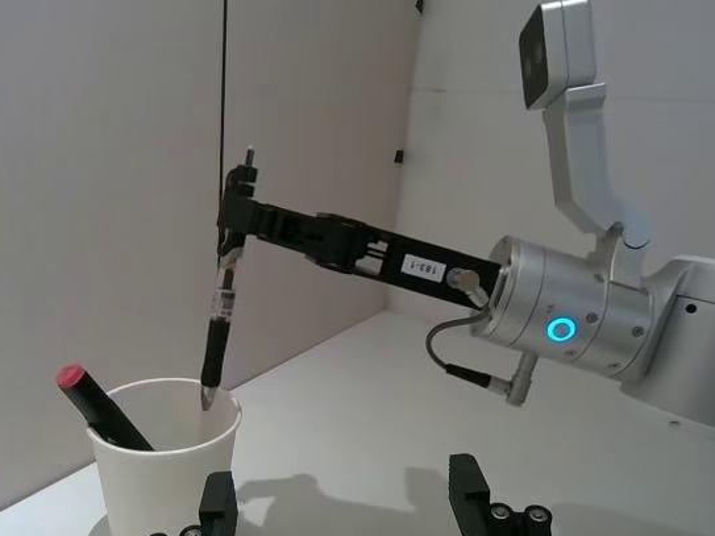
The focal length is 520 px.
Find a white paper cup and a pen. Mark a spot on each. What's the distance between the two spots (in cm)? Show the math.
White paper cup: at (152, 487), depth ≈ 27.6 cm
Pen: at (107, 420), depth ≈ 28.3 cm
Offset in the image plane ≈ 4.4 cm
Depth offset = 28.3 - 27.6 = 0.7 cm
Straight-line distance = √(offset in the image plane² + depth offset²) = √(4.4² + 0.7²) = 4.5 cm
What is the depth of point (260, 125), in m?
0.508
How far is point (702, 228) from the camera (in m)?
0.616
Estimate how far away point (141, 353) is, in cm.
44.8
